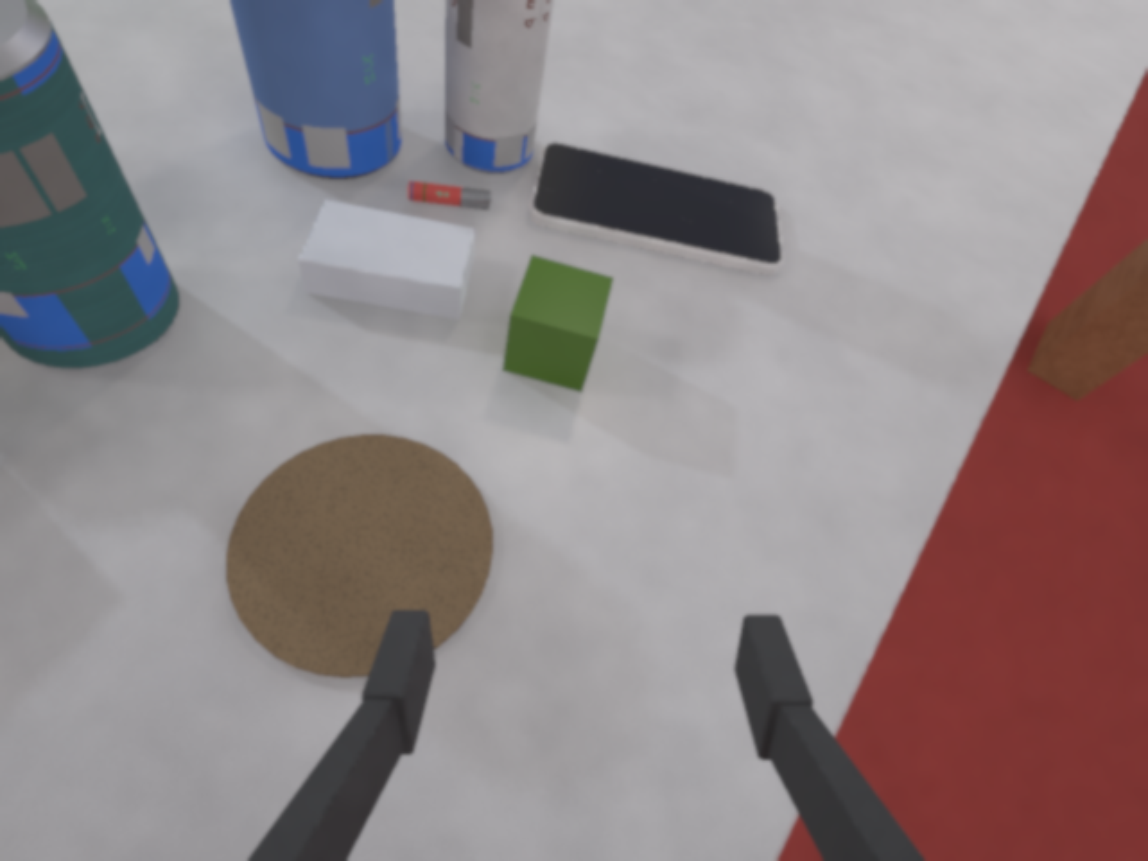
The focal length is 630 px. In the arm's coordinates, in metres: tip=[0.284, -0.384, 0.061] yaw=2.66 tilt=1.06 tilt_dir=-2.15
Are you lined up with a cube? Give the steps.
Cube: at (556, 323)
Where the gripper would land, going straight down: (542, 699)
Gap right in the image ≈ -0.004 m
Gap up in the image ≈ 0.141 m
Image right, in the arm's axes = (cos(yaw), sin(yaw)) = (cos(2.66), sin(2.66)) = (-0.886, 0.463)
Image up, in the arm's axes = (-sin(yaw), cos(yaw)) = (-0.463, -0.886)
Move = gap right · image right + gap up · image up = -0.004 · (-0.886, 0.463) + 0.141 · (-0.463, -0.886) = (-0.062, -0.127) m
Target = tip + move = (0.284, -0.384) + (-0.062, -0.127) = (0.222, -0.511) m
Distance to move = √((-0.062)² + (-0.127)²) = 0.141 m
Lined up (within 0.02 m)? 0.141 ≥ 0.02, so no
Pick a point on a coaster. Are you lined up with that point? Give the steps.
Coaster: at (357, 551)
Where the gripper would land, going straight down: (542, 699)
Gap right in the image ≈ -0.072 m
Gap up in the image ≈ 0.048 m
Image right, in the arm's axes = (cos(yaw), sin(yaw)) = (cos(2.66), sin(2.66)) = (-0.886, 0.463)
Image up, in the arm's axes = (-sin(yaw), cos(yaw)) = (-0.463, -0.886)
Move = gap right · image right + gap up · image up = -0.072 · (-0.886, 0.463) + 0.048 · (-0.463, -0.886) = (0.042, -0.076) m
Target = tip + move = (0.284, -0.384) + (0.042, -0.076) = (0.326, -0.460) m
Distance to move = √(0.042² + (-0.076)²) = 0.087 m
Lined up (within 0.02 m)? 0.087 ≥ 0.02, so no
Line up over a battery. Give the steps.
Battery: at (449, 194)
Where the gripper would land, going straight down: (542, 699)
Gap right in the image ≈ -0.062 m
Gap up in the image ≈ 0.252 m
Image right, in the arm's axes = (cos(yaw), sin(yaw)) = (cos(2.66), sin(2.66)) = (-0.886, 0.463)
Image up, in the arm's axes = (-sin(yaw), cos(yaw)) = (-0.463, -0.886)
Move = gap right · image right + gap up · image up = -0.062 · (-0.886, 0.463) + 0.252 · (-0.463, -0.886) = (-0.062, -0.252) m
Target = tip + move = (0.284, -0.384) + (-0.062, -0.252) = (0.222, -0.636) m
Distance to move = √((-0.062)² + (-0.252)²) = 0.260 m
Lined up to begin with (within 0.02 m)? 0.260 ≥ 0.02, so no
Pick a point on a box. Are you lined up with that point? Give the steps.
Box: at (388, 259)
Where the gripper would land, going straight down: (542, 699)
Gap right in the image ≈ -0.082 m
Gap up in the image ≈ 0.183 m
Image right, in the arm's axes = (cos(yaw), sin(yaw)) = (cos(2.66), sin(2.66)) = (-0.886, 0.463)
Image up, in the arm's axes = (-sin(yaw), cos(yaw)) = (-0.463, -0.886)
Move = gap right · image right + gap up · image up = -0.082 · (-0.886, 0.463) + 0.183 · (-0.463, -0.886) = (-0.012, -0.200) m
Target = tip + move = (0.284, -0.384) + (-0.012, -0.200) = (0.272, -0.584) m
Distance to move = √((-0.012)² + (-0.200)²) = 0.200 m
Lined up (within 0.02 m)? 0.200 ≥ 0.02, so no
